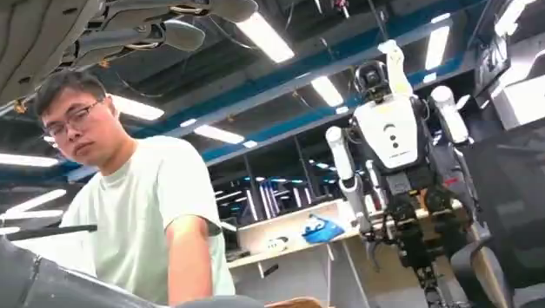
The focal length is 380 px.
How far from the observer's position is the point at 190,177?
0.85 metres

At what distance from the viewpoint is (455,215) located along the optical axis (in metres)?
1.90

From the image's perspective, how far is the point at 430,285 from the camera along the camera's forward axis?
1934 millimetres

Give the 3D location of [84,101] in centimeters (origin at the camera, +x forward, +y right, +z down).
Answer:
(84.5, -43.8, -12.2)

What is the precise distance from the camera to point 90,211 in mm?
931

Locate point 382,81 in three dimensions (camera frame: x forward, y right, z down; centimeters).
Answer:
(207.9, 58.4, -38.9)

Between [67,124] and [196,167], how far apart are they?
0.31m

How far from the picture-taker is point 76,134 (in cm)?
83.8

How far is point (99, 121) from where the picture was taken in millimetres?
866

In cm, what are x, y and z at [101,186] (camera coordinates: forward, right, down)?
(94.0, -44.2, 8.5)

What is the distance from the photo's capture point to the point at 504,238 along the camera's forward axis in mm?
1239

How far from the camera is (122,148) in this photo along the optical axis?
92.0 centimetres

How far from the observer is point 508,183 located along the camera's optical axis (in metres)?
1.27
